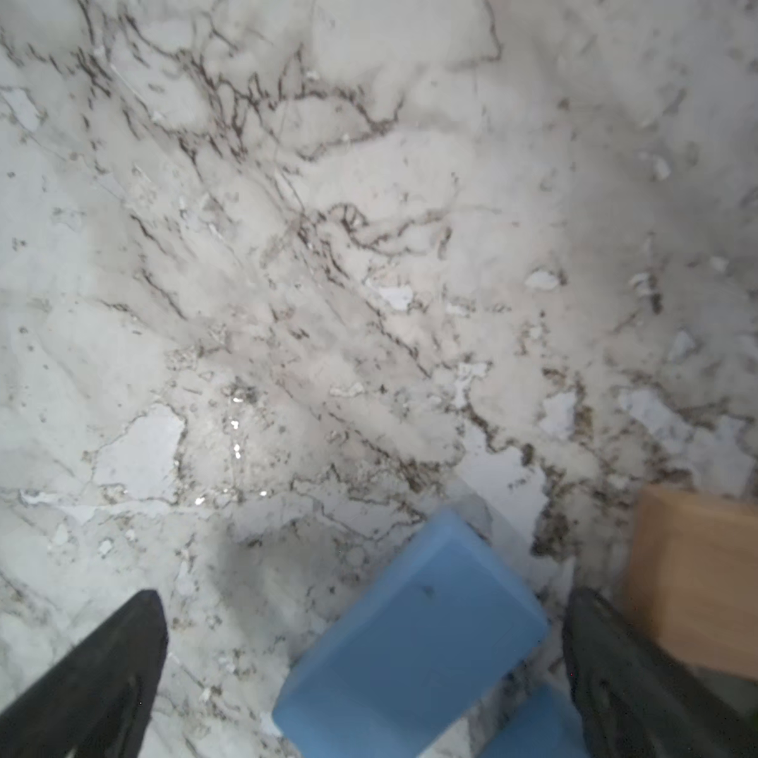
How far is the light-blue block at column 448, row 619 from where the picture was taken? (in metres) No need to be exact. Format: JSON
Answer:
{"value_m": 0.09}
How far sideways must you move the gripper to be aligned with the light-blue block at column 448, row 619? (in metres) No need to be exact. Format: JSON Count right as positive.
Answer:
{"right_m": 0.02}
